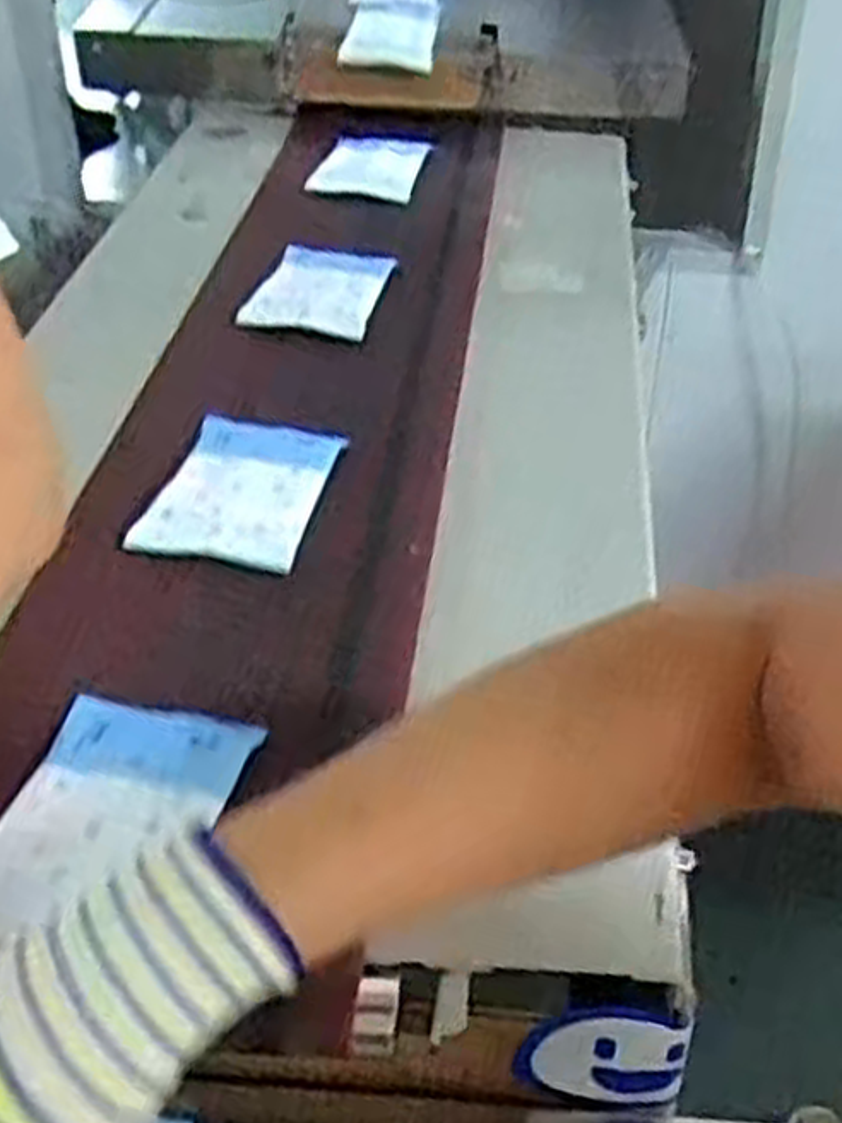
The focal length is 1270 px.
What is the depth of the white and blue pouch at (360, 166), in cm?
113.4
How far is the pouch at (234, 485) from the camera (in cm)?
70.9
